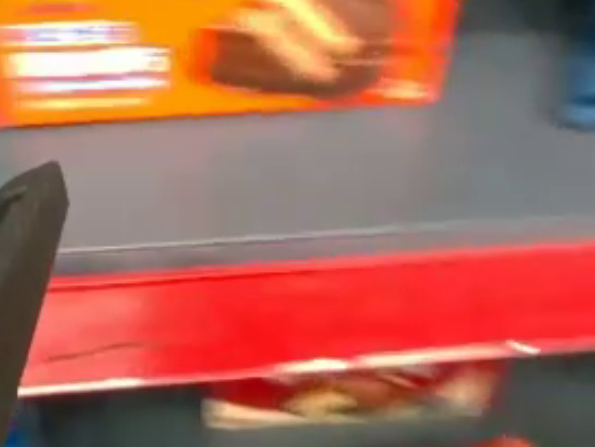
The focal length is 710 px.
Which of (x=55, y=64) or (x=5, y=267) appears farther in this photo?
(x=55, y=64)

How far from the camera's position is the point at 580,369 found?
679 mm

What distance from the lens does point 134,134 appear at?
0.951 ft

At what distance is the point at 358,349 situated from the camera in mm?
253

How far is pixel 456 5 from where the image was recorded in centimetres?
37.8

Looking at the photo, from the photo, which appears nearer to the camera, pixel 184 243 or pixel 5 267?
pixel 5 267

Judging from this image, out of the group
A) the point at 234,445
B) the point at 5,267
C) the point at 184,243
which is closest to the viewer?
the point at 5,267

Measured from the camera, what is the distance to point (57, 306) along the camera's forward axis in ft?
0.764

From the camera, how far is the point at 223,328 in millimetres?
243

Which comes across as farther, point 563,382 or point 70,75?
point 563,382

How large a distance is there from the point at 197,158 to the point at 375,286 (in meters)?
0.088

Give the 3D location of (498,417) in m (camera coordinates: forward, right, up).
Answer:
(0.641, 0.178, -0.172)

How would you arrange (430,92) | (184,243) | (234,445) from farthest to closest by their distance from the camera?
(234,445) > (430,92) > (184,243)

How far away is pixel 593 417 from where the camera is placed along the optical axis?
0.648 metres

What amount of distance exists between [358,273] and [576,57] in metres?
0.179

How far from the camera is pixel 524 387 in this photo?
0.663 metres

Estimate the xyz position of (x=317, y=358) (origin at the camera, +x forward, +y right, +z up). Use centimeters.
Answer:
(25.3, 0.7, -4.7)

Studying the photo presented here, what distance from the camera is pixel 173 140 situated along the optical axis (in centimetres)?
28.7

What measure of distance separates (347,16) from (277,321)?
0.127 m

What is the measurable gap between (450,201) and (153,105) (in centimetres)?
12.5

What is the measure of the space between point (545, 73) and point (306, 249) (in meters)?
0.160

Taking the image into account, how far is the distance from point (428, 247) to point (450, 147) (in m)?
0.056

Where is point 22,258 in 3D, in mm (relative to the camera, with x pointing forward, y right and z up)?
(104, -40, -5)
